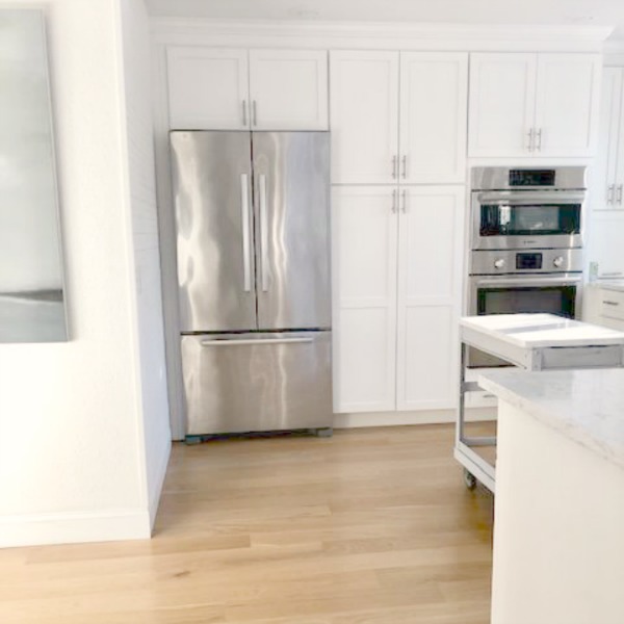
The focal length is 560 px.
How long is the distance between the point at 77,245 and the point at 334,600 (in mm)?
1672

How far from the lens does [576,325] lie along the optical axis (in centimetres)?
246

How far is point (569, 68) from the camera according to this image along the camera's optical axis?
3.53m

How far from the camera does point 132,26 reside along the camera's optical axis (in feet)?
8.32

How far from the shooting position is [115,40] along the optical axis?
7.07ft

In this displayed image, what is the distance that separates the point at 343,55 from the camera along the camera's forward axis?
133 inches

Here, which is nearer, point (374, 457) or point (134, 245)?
point (134, 245)

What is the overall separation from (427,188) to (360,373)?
1.25 m

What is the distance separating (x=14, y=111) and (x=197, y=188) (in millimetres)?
1227

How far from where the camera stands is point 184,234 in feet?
10.8

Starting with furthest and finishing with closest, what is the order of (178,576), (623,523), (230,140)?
(230,140), (178,576), (623,523)

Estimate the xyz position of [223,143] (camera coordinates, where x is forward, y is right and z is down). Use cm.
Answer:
(323, -51, -97)

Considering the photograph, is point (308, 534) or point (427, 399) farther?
point (427, 399)

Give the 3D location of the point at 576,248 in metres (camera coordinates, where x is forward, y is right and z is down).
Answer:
(3.61, 1.70, -0.41)

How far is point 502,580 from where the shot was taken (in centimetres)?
130

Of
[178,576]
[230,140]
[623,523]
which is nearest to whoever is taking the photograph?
[623,523]

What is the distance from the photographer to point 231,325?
3412 millimetres

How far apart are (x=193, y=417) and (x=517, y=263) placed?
226 cm

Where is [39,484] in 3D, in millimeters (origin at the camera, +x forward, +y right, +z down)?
(2357, -1144, 722)

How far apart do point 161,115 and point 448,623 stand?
9.62ft

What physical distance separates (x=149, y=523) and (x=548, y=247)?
9.30ft

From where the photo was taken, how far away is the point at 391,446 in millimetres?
3443

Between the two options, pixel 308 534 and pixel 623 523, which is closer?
pixel 623 523
